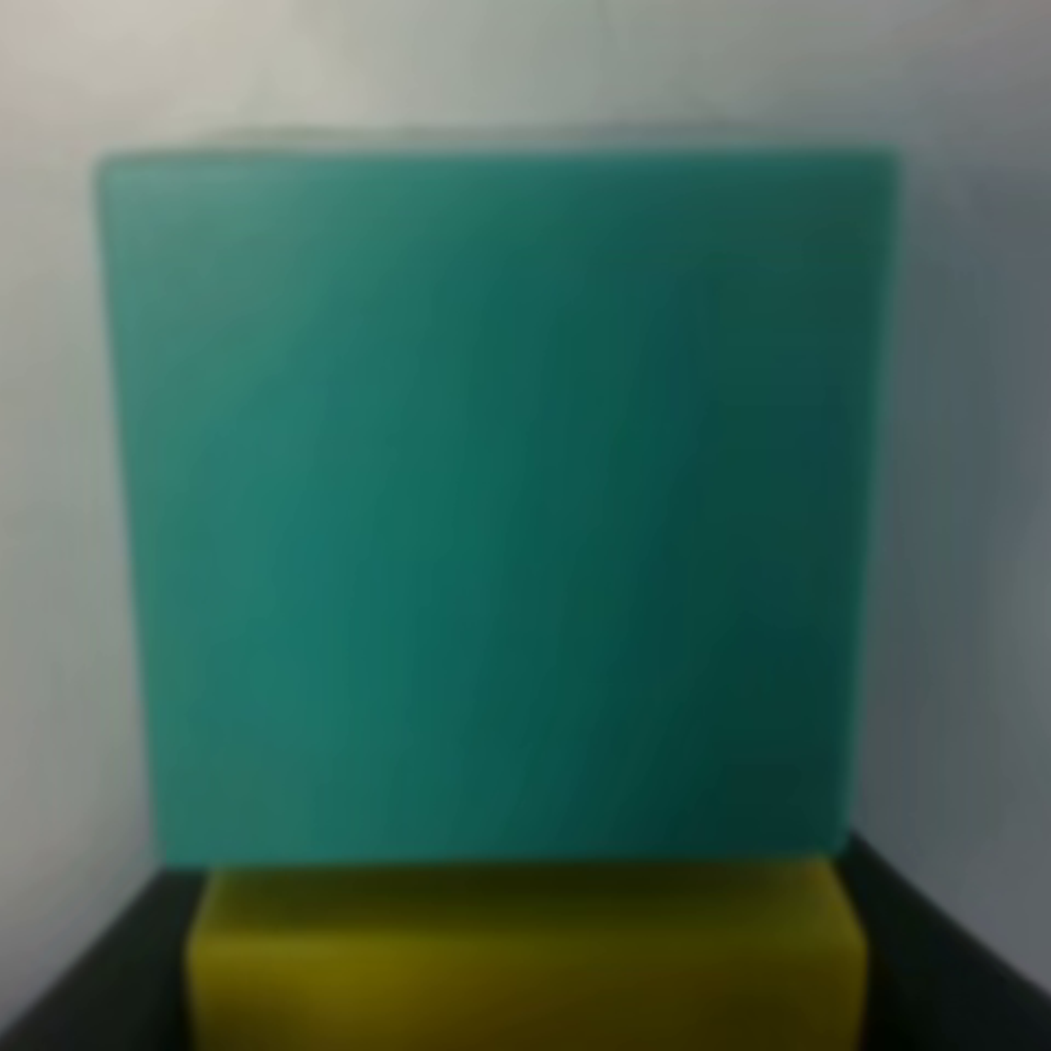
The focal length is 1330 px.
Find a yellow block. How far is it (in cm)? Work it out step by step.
Pixel: (561, 957)
Endpoints: (187, 955), (863, 955)
Size in pixels = 863 - 187 = 676 px
Actual size: about 4.6 cm
Distance from the camera = focal length * actual size / size in pixels = 1330 * 4.6 / 676 = 9.1 cm
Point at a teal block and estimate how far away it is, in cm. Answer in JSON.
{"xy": [498, 432], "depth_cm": 7.6}
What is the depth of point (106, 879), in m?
0.12
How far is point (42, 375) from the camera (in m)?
0.10
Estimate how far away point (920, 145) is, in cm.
9.8
